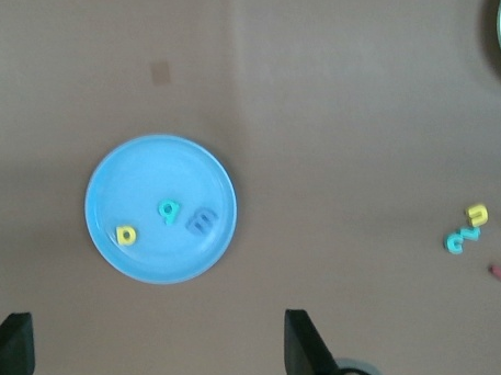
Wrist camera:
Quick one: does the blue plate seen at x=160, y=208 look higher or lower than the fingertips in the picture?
In the picture, the blue plate seen at x=160, y=208 appears higher than the fingertips.

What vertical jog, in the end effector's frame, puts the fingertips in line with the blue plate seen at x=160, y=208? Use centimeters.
It's 4.1 centimeters down in the gripper's frame.

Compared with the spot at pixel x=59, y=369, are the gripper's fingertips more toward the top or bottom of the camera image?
The gripper's fingertips are nearer the top of the camera image than the spot at pixel x=59, y=369.

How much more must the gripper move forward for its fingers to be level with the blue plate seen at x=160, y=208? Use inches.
That'd be 15.9 inches.

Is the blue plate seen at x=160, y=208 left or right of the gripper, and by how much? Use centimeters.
Something like 2.7 centimeters left.

